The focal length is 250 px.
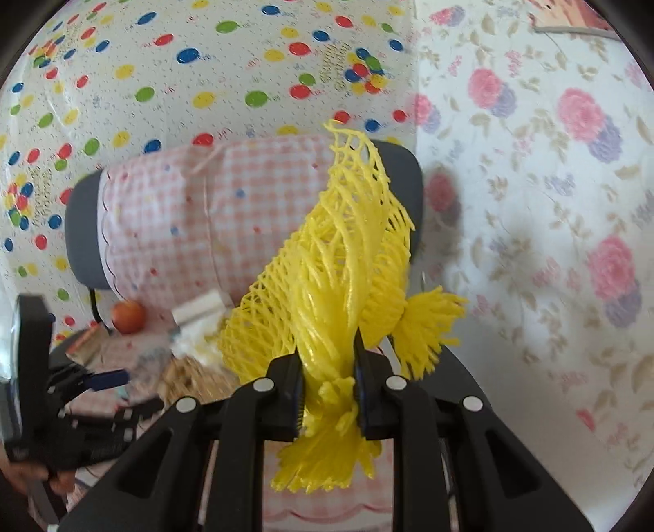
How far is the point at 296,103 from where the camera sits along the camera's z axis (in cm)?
50.6

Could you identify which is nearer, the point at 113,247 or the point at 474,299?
the point at 113,247

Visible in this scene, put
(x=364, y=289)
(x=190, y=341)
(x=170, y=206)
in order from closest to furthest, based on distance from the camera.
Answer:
(x=364, y=289) → (x=190, y=341) → (x=170, y=206)

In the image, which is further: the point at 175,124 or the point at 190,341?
the point at 175,124

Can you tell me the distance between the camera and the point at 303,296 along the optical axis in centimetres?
10.6

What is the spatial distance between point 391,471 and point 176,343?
1.116ft

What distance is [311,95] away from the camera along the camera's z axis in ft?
1.659

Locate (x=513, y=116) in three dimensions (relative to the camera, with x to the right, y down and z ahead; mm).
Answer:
(395, -336, 340)

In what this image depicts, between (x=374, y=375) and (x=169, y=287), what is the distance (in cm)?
46.6

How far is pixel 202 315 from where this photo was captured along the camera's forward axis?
37.6 centimetres

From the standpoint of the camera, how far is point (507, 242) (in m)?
0.443

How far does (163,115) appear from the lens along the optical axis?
39.9 cm

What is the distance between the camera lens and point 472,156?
0.485 m

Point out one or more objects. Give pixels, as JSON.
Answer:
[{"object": "yellow foam net", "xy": [343, 262]}]

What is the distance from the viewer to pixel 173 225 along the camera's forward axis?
14.99 inches

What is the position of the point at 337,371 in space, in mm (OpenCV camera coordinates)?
(4, 36, 92)

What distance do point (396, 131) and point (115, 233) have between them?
758mm

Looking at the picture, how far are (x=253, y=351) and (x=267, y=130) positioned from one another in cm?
54.1
